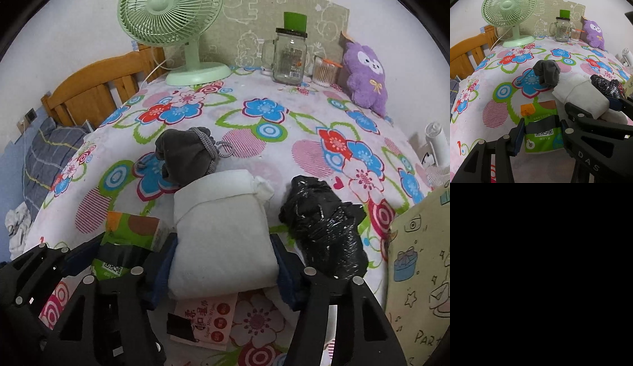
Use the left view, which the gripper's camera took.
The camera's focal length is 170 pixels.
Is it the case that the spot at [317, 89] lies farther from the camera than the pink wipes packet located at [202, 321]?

yep

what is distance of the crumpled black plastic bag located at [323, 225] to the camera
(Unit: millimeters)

The crumpled black plastic bag located at [323, 225] sits about 103 millimeters away.

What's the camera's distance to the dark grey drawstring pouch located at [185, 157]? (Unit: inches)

Somewhere near 5.7 inches.

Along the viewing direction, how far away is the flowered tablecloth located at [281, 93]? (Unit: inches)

11.5 inches.

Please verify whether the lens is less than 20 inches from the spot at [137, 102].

yep

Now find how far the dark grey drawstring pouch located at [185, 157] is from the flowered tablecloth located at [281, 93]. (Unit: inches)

I'd say 10.6 inches.

